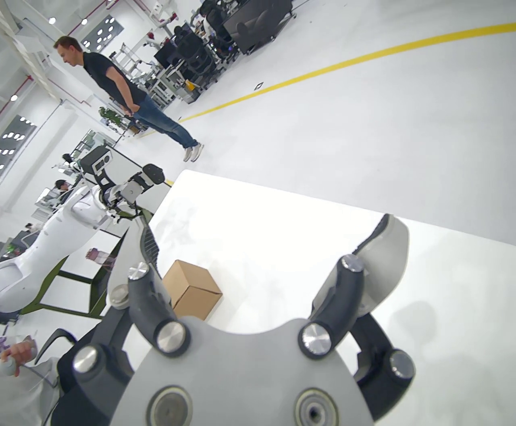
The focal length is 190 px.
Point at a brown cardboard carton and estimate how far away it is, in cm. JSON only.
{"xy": [190, 286], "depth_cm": 32.9}
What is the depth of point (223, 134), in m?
2.387
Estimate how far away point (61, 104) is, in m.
4.924
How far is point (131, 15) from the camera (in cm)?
459.2
